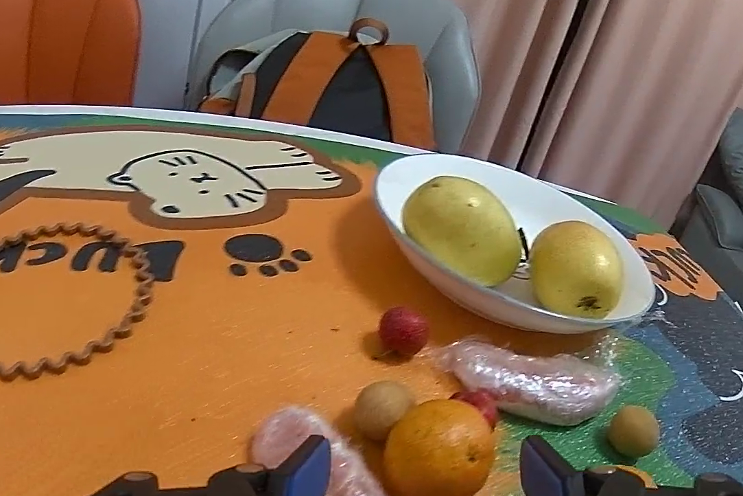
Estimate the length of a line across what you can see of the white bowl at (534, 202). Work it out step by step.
Real size ~ 19.4 cm
Edge pixels: (374, 193), (650, 305)
Apparent size = sqrt((650 - 374)**2 + (305 - 193)**2) = 298 px
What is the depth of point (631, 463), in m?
0.253
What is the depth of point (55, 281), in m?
0.225
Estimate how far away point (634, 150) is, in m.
1.743
